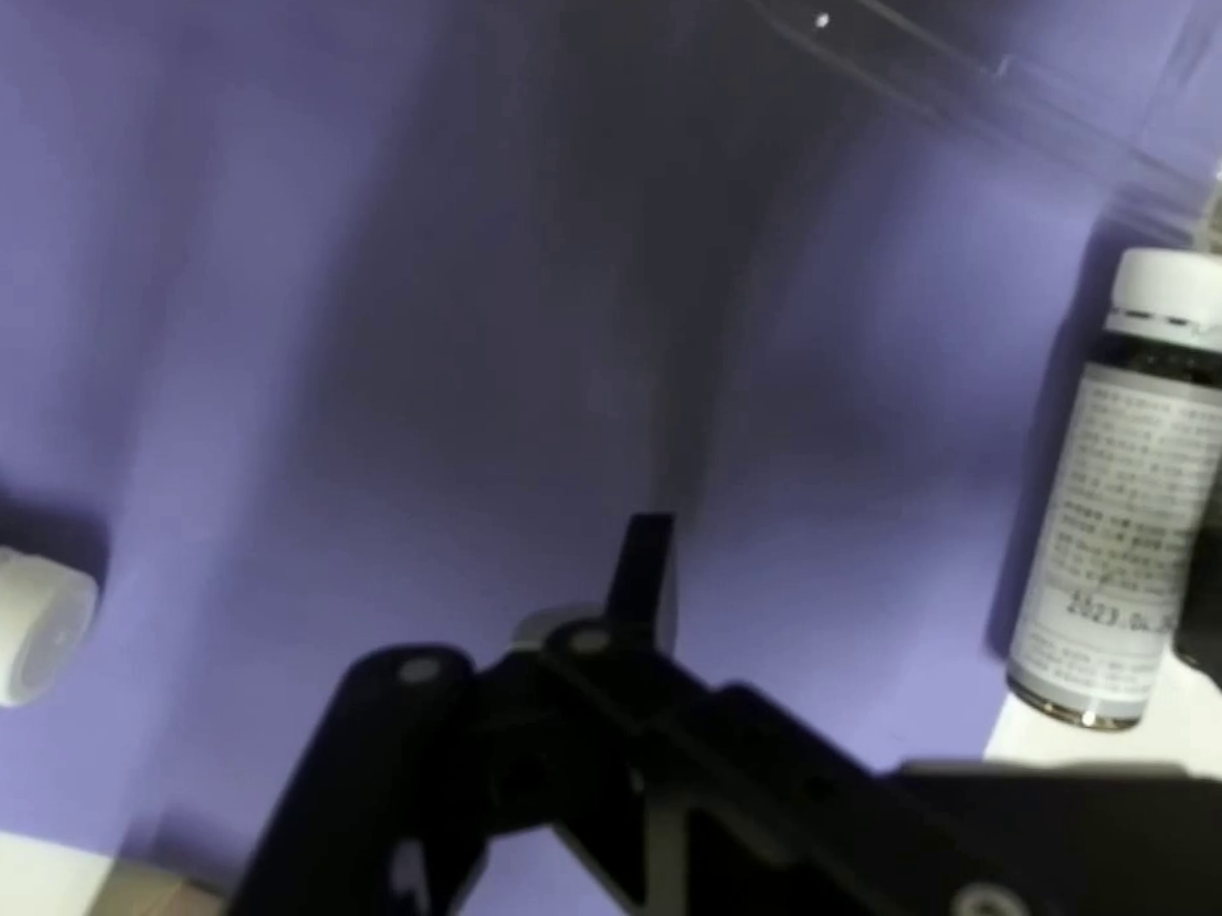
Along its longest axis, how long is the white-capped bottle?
81 mm

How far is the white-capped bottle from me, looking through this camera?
159 mm

